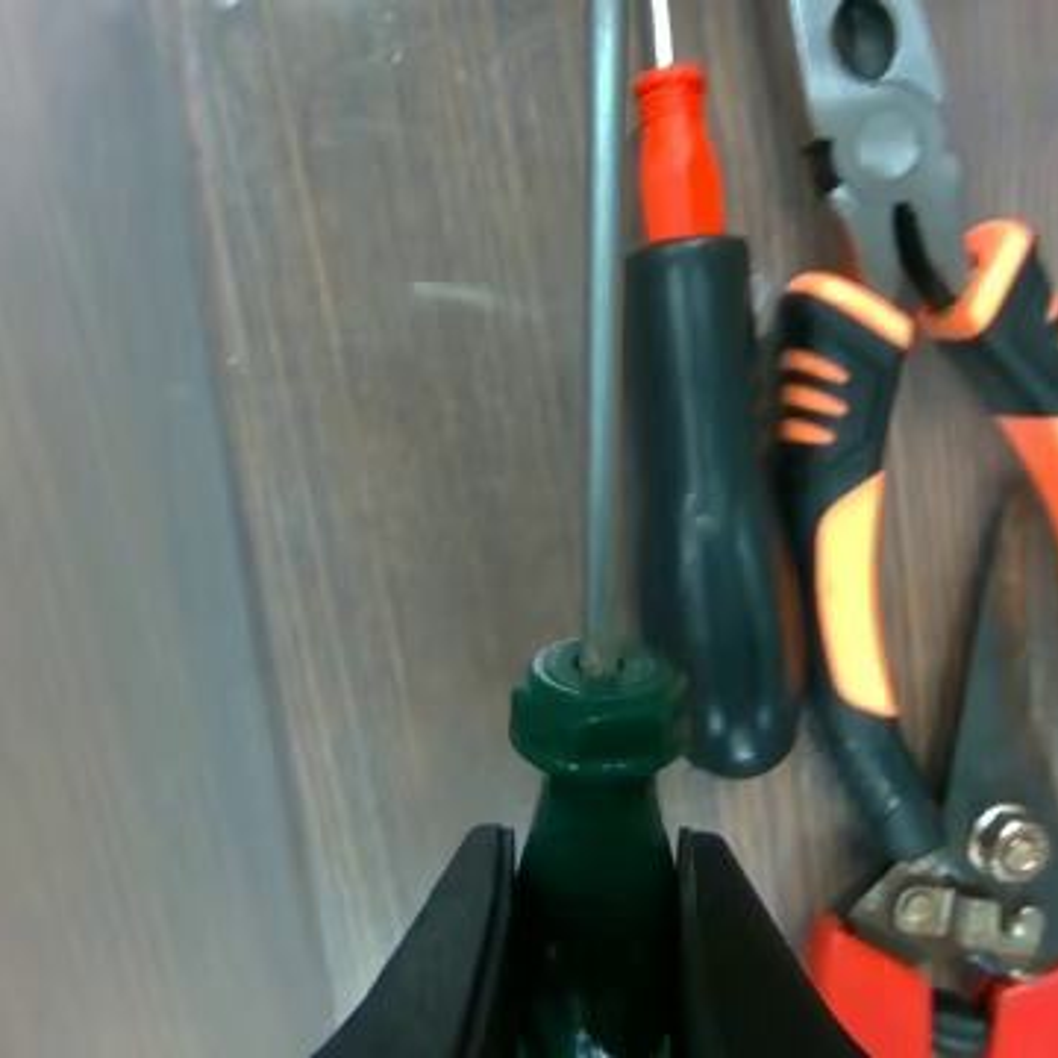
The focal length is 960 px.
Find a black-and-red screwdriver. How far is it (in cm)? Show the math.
Pixel: (715, 574)
Endpoints: (636, 394), (765, 382)
Apparent size = sqrt((765 - 636)^2 + (394 - 382)^2) = 130 px
Physical size: about 1.8 cm
Depth = focal length * physical size / apparent size = 960 * 1.8 / 130 = 13.3 cm
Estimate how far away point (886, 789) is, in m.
0.143
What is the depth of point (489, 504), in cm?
14.8
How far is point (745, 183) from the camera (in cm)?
14.5
